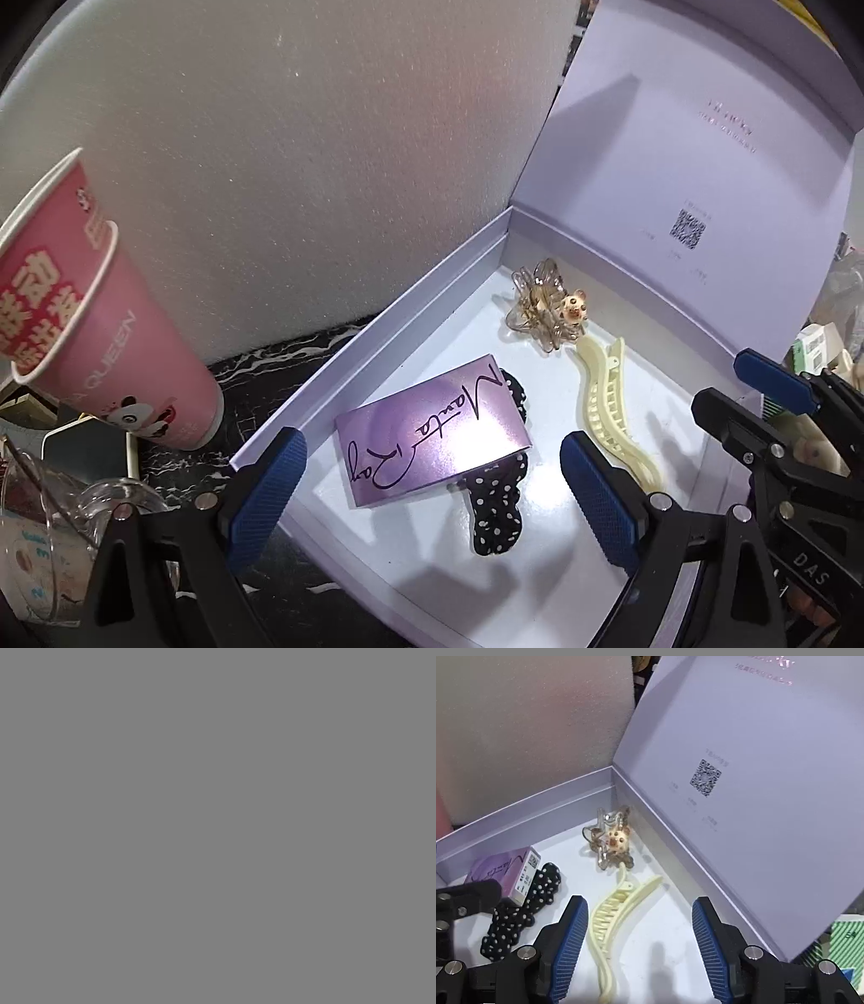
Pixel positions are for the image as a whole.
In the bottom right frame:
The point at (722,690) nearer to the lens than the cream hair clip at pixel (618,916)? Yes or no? yes
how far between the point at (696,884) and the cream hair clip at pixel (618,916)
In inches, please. 2.4 in
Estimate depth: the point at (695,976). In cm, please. 16.0 cm
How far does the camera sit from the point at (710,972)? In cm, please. 8.5 cm
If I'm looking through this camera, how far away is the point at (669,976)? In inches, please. 6.4 in
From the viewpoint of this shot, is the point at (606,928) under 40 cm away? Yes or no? yes
